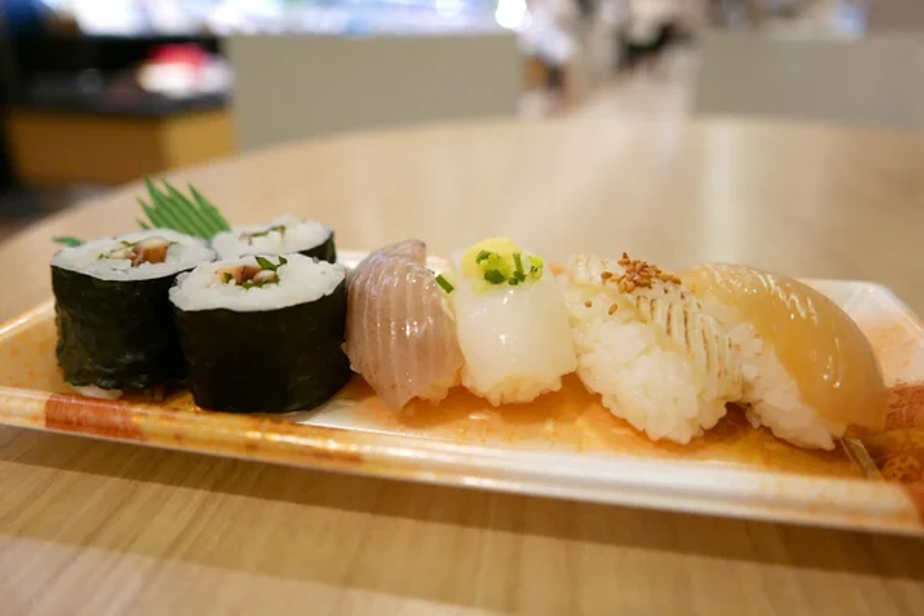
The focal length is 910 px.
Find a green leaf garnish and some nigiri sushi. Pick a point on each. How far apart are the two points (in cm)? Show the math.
Green leaf garnish: pixel (180, 211), depth ≈ 28.1 cm
Nigiri sushi: pixel (795, 354), depth ≈ 20.2 cm
Difference across the image ≈ 16.6 cm
Depth difference = 28.1 - 20.2 = 7.9 cm
Total distance = √(difference across the image² + depth difference²) = √(16.6² + 7.9²) = 18.4 cm
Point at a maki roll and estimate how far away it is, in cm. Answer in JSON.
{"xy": [264, 333], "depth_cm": 20.5}
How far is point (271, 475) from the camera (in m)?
0.20
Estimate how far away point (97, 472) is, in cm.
19.8
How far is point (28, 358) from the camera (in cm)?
22.8
